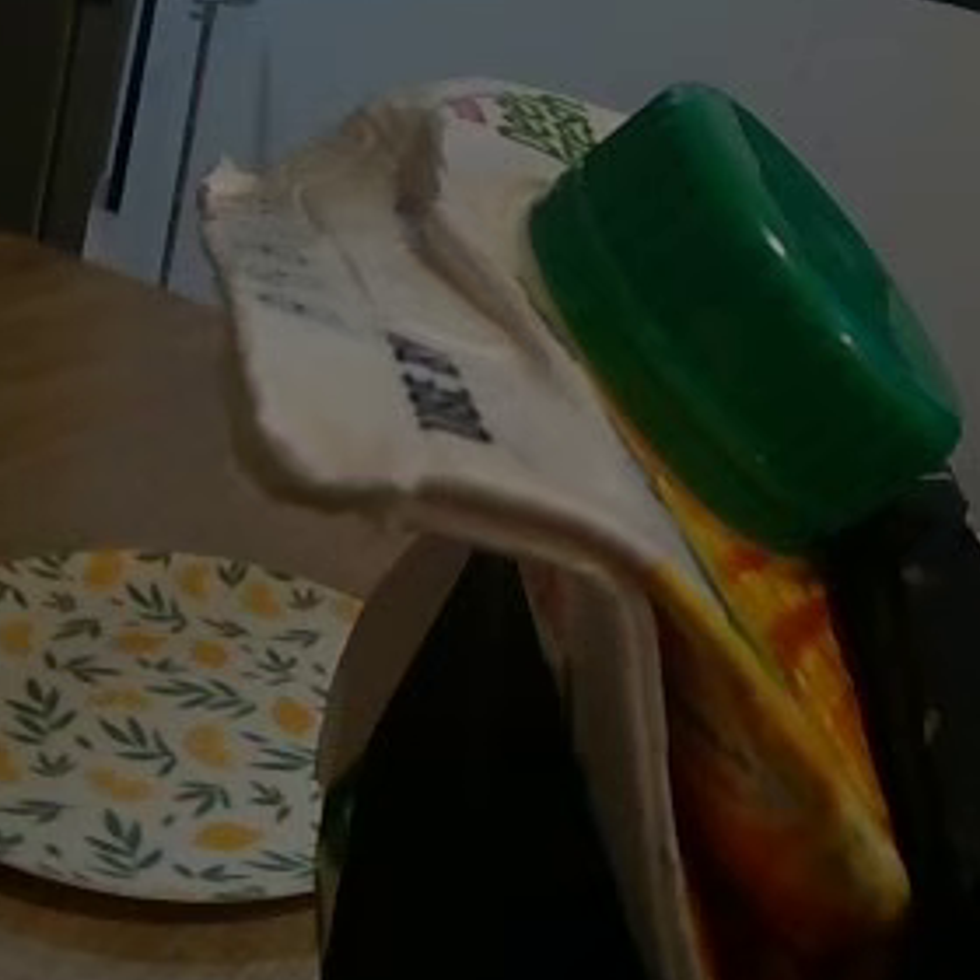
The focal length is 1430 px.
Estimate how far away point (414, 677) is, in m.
0.072
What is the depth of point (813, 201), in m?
0.084
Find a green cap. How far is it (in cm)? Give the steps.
Location: (736, 320)
Edge pixels: (604, 141), (877, 505)
Apparent span = sqrt((877 - 604)**2 + (505 - 141)**2) = 455 px
True span ~ 2.4 cm
Depth = focal length * true span / apparent span = 1430 * 2.4 / 455 = 7.5 cm
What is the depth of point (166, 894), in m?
0.344
